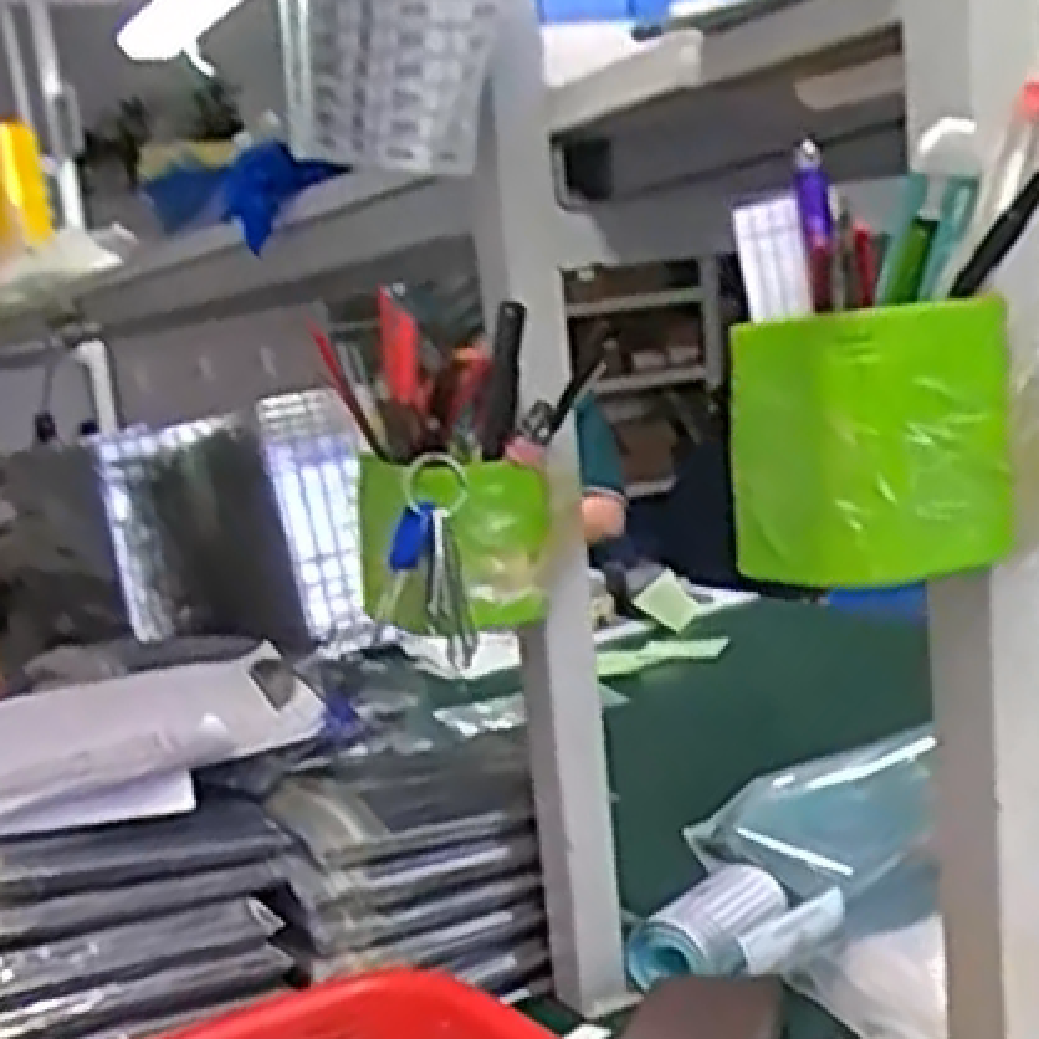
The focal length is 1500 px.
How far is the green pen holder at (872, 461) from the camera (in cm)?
47.6
